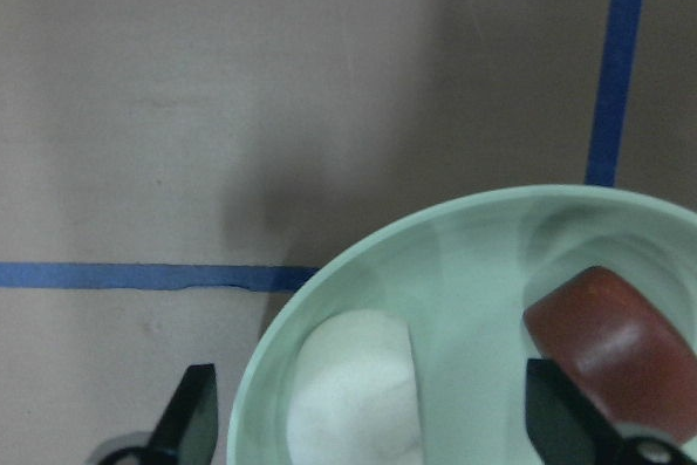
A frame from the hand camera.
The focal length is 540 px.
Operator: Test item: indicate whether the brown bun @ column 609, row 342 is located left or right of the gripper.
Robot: right
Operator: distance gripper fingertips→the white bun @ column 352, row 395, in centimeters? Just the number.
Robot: 0.7
